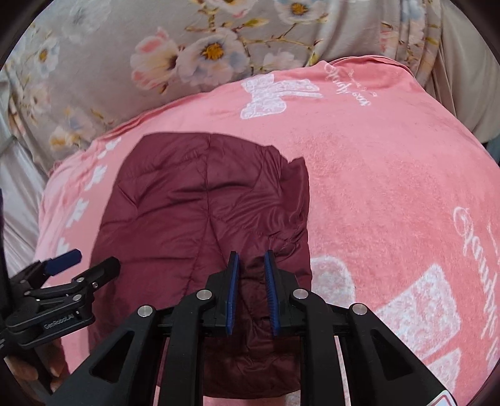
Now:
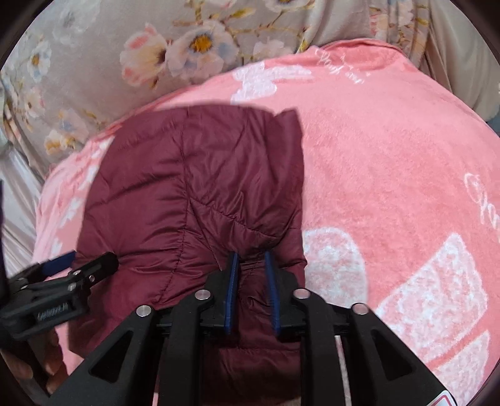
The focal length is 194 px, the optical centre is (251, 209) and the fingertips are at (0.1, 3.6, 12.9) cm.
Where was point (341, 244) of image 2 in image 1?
[337, 271]
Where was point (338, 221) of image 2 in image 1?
[336, 251]
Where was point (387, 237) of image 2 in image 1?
[375, 266]
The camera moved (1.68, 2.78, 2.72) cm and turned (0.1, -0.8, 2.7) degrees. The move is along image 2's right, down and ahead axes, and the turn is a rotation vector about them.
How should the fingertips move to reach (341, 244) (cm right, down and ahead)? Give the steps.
Same point in image 1: (337, 271)
Lens distortion: too large to triangulate
Depth ≈ 13.6 cm
Right of the camera ≈ 6.9 cm
Down from the camera ≈ 2.6 cm
Offset = (right, down, depth) − fingertips = (6.9, 2.6, 13.6) − (0.1, 3.6, 12.9) = (6.8, -1.0, 0.7) cm
Is that point where the fingertips would close? no
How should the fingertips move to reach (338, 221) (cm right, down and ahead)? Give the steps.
Same point in image 1: (336, 251)
Lens distortion: too large to triangulate
Depth ≈ 14.8 cm
Right of the camera ≈ 7.1 cm
Down from the camera ≈ 1.0 cm
Offset = (right, down, depth) − fingertips = (7.1, 1.0, 14.8) − (0.1, 3.6, 12.9) = (7.0, -2.6, 1.9) cm
Is that point where the fingertips would close? no
